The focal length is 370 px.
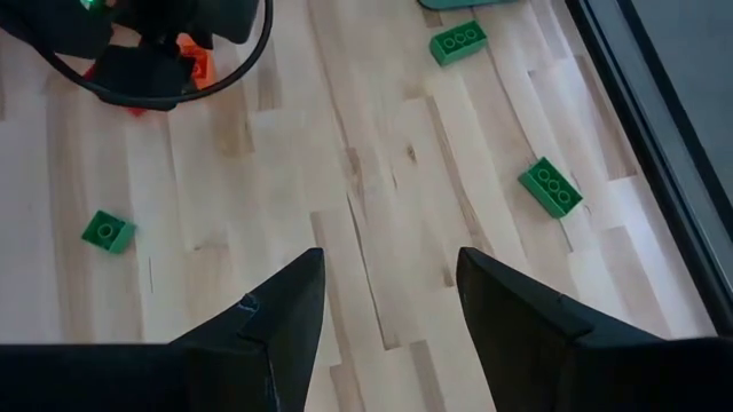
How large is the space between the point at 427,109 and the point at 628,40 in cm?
164.5

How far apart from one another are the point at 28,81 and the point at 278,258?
345mm

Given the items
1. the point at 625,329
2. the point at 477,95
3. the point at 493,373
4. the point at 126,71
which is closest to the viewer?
the point at 625,329

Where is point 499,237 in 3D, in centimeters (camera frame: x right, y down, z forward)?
(14.9, 3.8, 41.2)

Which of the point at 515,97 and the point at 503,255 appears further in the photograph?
the point at 515,97

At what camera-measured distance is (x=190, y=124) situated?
41.5 centimetres

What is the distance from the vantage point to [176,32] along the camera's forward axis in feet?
1.011

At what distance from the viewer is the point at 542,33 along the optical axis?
19.43 inches

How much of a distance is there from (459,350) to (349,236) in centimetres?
16.1

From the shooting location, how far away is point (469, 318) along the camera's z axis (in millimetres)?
98

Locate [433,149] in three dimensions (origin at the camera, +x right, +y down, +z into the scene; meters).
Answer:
(0.079, -0.062, 0.434)

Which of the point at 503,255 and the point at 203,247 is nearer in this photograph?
the point at 203,247

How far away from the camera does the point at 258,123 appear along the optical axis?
1.387ft

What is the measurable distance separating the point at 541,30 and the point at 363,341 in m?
0.456

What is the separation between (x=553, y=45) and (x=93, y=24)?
1.652ft

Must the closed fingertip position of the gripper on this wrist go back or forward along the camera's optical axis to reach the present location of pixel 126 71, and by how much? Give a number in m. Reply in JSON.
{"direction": "forward", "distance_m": 0.174}

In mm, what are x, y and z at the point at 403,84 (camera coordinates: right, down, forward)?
(47, -144, 454)

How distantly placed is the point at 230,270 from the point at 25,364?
0.362 m

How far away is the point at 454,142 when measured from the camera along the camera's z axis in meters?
0.439

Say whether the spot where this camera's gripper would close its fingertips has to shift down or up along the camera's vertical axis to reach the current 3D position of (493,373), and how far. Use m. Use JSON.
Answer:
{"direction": "down", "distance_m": 0.021}

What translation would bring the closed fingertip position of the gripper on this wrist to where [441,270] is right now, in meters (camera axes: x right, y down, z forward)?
(0.071, 0.054, 0.287)

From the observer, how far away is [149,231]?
1.243 feet

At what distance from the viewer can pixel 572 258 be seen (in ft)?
1.353

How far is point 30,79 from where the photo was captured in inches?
16.18

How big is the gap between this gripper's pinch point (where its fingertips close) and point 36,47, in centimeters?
26.6

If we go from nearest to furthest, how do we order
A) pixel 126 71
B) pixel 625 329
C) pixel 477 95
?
pixel 625 329 < pixel 126 71 < pixel 477 95

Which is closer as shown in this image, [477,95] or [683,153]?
[477,95]
